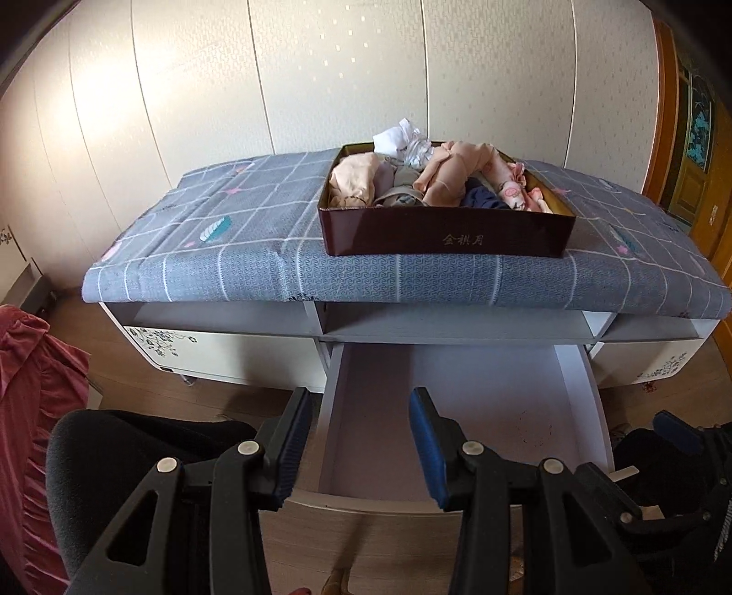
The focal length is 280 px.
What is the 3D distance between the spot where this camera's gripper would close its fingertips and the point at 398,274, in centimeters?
18.6

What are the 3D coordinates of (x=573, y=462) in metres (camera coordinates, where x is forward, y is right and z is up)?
(0.334, 0.367, -0.248)

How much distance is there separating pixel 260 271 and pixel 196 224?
0.222m

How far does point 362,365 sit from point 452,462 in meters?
0.444

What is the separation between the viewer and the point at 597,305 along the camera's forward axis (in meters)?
0.275

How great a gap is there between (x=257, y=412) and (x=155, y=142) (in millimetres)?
903

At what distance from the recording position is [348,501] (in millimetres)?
269

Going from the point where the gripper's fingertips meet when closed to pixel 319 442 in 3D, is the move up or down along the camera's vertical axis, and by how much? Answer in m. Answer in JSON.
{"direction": "down", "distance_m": 0.132}

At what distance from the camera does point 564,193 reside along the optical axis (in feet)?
1.304

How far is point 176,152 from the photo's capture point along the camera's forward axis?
2.065 feet

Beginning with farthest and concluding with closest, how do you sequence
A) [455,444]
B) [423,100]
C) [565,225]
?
[423,100] → [565,225] → [455,444]

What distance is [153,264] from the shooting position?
34.4cm

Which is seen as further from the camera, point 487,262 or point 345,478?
point 345,478

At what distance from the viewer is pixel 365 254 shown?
28.8 cm

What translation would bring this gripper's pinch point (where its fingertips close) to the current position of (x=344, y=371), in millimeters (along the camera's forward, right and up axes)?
(328, -28, -53)

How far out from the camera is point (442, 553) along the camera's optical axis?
0.391m

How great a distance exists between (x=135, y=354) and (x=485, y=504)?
1178 mm

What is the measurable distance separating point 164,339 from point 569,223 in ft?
2.393

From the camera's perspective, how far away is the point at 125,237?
460 mm

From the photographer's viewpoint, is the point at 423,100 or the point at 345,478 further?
the point at 423,100

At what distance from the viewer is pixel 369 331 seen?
0.438m

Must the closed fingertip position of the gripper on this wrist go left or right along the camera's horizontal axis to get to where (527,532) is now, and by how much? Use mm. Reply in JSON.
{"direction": "right", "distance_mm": 48}

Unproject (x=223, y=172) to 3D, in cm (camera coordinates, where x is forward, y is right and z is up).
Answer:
(62.2, -37.2, 39.2)

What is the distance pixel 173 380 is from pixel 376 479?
0.711m

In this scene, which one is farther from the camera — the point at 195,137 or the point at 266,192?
the point at 195,137

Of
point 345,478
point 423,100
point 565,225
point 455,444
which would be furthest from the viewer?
point 423,100

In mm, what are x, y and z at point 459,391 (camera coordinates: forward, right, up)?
(459, 170, -127)
